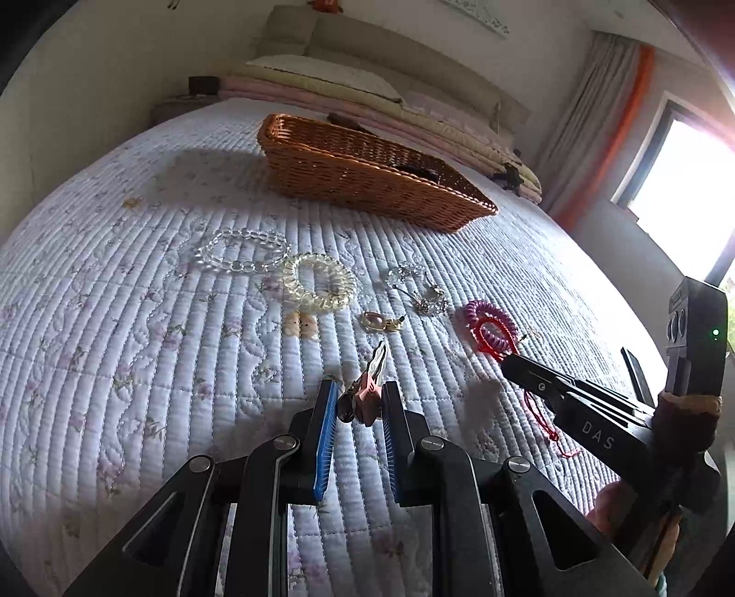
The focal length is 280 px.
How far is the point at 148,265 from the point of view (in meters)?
0.15

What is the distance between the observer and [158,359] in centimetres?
11.4

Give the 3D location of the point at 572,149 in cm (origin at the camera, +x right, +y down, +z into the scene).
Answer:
(167.0, -131.1, 149.2)

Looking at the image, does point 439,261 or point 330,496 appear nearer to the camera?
point 330,496

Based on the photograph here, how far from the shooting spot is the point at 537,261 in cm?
45.4

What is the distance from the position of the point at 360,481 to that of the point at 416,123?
1.33 m

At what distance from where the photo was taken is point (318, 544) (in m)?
0.09

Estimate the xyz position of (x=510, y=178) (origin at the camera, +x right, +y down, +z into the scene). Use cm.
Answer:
(75.0, -68.6, 116.8)

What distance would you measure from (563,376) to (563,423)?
6.4 cm

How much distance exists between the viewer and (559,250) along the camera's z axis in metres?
0.66

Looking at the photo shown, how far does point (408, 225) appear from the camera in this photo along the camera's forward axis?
315 millimetres

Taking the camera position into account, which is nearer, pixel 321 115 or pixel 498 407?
pixel 498 407

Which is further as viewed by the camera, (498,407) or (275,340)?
(498,407)

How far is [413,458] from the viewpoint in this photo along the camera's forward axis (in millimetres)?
70

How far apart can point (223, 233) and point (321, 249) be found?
0.265ft

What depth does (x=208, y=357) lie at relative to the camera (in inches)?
4.97

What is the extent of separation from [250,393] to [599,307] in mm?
697

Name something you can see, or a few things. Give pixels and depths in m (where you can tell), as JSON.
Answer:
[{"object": "yellowish coil bracelet", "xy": [319, 282]}, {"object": "window", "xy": [680, 184]}, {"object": "clear bead bracelet", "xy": [241, 250]}, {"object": "gold clasp", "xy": [379, 320], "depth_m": 0.187}, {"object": "wicker basket", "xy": [368, 176], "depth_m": 0.244}]
